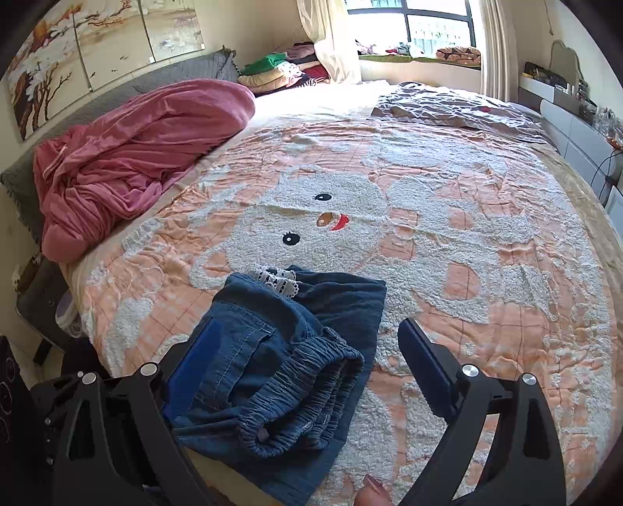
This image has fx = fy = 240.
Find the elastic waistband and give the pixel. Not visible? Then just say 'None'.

[304, 393]

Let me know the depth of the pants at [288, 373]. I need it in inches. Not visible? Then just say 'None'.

6.3

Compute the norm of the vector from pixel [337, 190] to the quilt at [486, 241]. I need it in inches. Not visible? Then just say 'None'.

10.7

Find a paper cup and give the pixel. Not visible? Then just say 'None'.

None

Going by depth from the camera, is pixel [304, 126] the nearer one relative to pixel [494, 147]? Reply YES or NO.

NO

